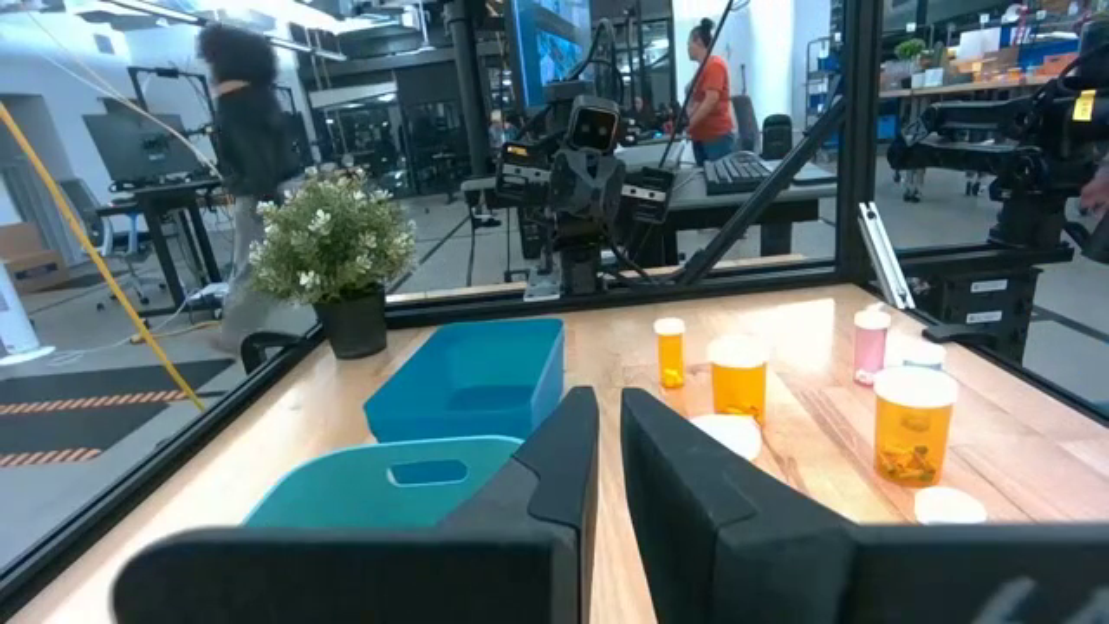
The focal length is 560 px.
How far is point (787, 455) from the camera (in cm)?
40.3
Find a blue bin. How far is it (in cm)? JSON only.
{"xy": [475, 387], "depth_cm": 56.7}
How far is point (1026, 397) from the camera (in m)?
0.435
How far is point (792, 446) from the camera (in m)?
0.412
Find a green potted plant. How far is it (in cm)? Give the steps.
Pixel: (333, 252)
Endpoints: (299, 303), (389, 194)
Apparent span = sqrt((389 - 299)^2 + (303 - 194)^2) = 141 px
Physical span ≈ 15.9 cm
Depth = focal length * physical span / apparent span = 560 * 15.9 / 141 = 63.1 cm
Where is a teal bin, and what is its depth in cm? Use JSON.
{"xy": [364, 487], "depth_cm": 32.6}
